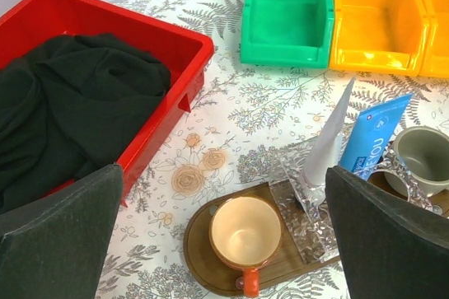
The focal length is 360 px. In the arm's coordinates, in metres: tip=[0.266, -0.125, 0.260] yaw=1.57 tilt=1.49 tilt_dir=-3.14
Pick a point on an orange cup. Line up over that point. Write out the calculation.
Orange cup: pixel (246, 220)
Where the gripper would land: (235, 283)
Gap right in the picture ≈ 0.012 m
Gap up in the picture ≈ 0.045 m
Picture right, in the arm's axes = (cos(yaw), sin(yaw)) = (cos(1.57), sin(1.57)) = (0.001, 1.000)
Picture up, in the arm's axes = (-sin(yaw), cos(yaw)) = (-1.000, 0.001)
Move = gap right × picture right + gap up × picture up = 0.012 × (0.001, 1.000) + 0.045 × (-1.000, 0.001) = (-0.045, 0.012) m
New position = tip + move = (0.266, -0.125) + (-0.045, 0.012) = (0.221, -0.113) m
Distance to move = √((-0.045)² + 0.012²) = 0.047 m
Lined up before moving (within 0.02 m)? 0.047 ≥ 0.02, so no
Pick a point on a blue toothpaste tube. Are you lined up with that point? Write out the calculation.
Blue toothpaste tube: pixel (380, 119)
Where the gripper would land: (235, 283)
Gap right in the picture ≈ 0.113 m
Gap up in the picture ≈ 0.089 m
Picture right, in the arm's axes = (cos(yaw), sin(yaw)) = (cos(1.57), sin(1.57)) = (0.001, 1.000)
Picture up, in the arm's axes = (-sin(yaw), cos(yaw)) = (-1.000, 0.001)
Move = gap right × picture right + gap up × picture up = 0.113 × (0.001, 1.000) + 0.089 × (-1.000, 0.001) = (-0.089, 0.113) m
New position = tip + move = (0.266, -0.125) + (-0.089, 0.113) = (0.177, -0.012) m
Distance to move = √((-0.089)² + 0.113²) = 0.144 m
Lined up (within 0.02 m)? 0.144 ≥ 0.02, so no
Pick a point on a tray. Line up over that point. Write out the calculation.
Tray: pixel (212, 273)
Where the gripper would land: (235, 283)
Gap right in the picture ≈ -0.022 m
Gap up in the picture ≈ 0.010 m
Picture right, in the arm's axes = (cos(yaw), sin(yaw)) = (cos(1.57), sin(1.57)) = (0.001, 1.000)
Picture up, in the arm's axes = (-sin(yaw), cos(yaw)) = (-1.000, 0.001)
Move = gap right × picture right + gap up × picture up = -0.022 × (0.001, 1.000) + 0.010 × (-1.000, 0.001) = (-0.010, -0.022) m
New position = tip + move = (0.266, -0.125) + (-0.010, -0.022) = (0.256, -0.147) m
Distance to move = √((-0.010)² + (-0.022)²) = 0.024 m
Lined up before moving (within 0.02 m)? 0.024 ≥ 0.02, so no
